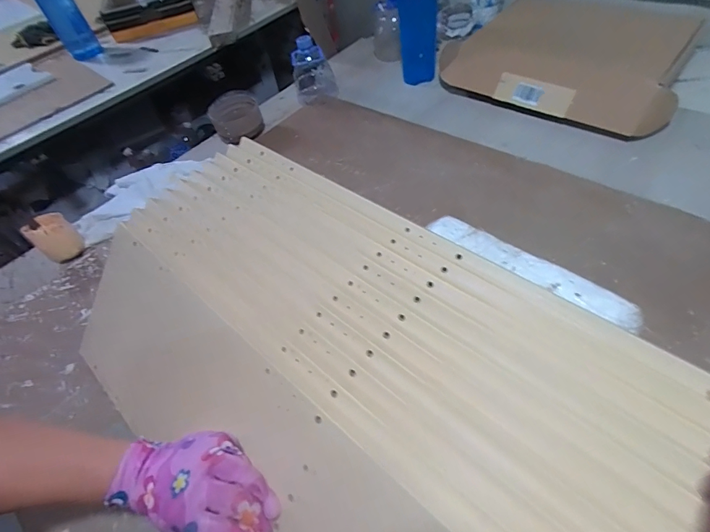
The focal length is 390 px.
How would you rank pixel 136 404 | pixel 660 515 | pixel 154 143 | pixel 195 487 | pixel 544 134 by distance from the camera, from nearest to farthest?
1. pixel 660 515
2. pixel 195 487
3. pixel 136 404
4. pixel 544 134
5. pixel 154 143

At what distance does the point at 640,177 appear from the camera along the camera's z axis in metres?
0.648

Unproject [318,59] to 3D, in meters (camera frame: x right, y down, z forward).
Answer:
(-0.080, -0.452, 0.852)

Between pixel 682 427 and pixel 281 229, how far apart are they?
38.9cm

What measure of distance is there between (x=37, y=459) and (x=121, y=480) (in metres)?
0.074

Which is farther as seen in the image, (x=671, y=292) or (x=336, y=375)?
(x=671, y=292)

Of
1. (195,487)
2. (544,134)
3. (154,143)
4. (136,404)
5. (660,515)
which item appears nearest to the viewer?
(660,515)

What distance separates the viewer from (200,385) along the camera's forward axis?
415mm

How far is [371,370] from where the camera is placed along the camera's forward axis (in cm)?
32.8

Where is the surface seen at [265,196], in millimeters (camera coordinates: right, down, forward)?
(-112, -87, 489)

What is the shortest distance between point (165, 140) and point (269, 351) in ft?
5.471

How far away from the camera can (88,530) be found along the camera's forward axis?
405 millimetres

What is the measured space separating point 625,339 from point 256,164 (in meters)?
0.459

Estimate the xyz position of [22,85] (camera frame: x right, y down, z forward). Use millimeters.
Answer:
(-1219, -663, 1430)

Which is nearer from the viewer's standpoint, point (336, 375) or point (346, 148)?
point (336, 375)

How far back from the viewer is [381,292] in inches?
14.65

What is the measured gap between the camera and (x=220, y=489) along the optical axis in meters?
0.311

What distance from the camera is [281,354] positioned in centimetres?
34.6

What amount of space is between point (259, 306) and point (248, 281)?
0.036 metres

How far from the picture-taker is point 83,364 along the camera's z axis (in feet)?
1.770

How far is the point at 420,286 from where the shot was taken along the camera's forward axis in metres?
0.370

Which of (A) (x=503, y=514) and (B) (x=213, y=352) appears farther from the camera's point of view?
(B) (x=213, y=352)

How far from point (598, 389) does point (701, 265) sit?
339 mm
